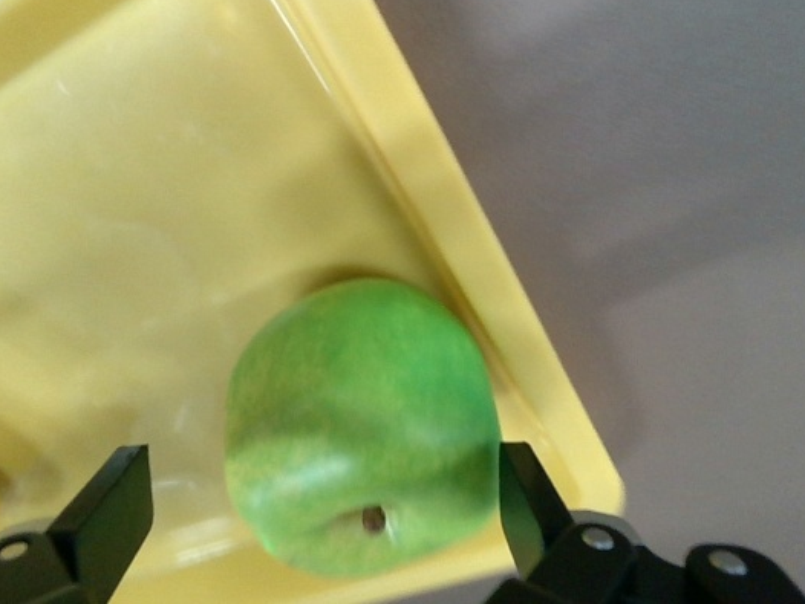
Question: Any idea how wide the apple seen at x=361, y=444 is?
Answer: About 7.4 cm.

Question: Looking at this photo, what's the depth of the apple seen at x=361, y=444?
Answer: About 14.2 cm.

